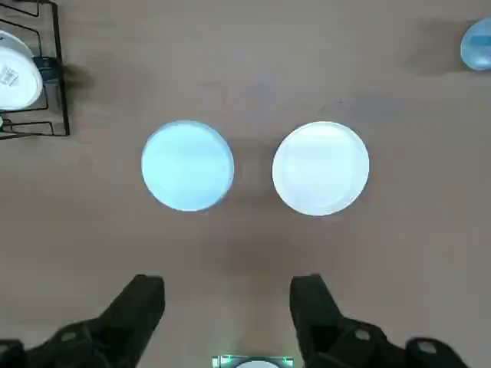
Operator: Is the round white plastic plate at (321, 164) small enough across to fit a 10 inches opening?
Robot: yes
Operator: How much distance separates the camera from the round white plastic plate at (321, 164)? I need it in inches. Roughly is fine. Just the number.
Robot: 23
